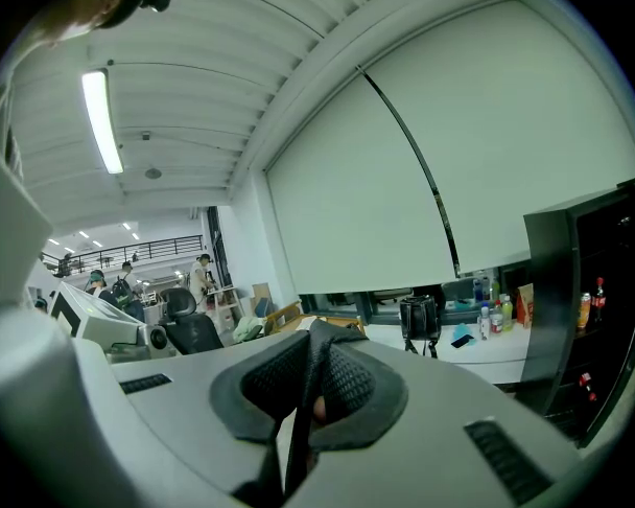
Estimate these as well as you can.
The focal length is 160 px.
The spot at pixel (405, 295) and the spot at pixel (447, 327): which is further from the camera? spot at pixel (405, 295)
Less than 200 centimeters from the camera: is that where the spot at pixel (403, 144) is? Yes
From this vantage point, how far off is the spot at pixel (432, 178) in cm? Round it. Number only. 75
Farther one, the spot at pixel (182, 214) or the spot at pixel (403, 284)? spot at pixel (182, 214)
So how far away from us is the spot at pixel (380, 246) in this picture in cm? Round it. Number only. 107
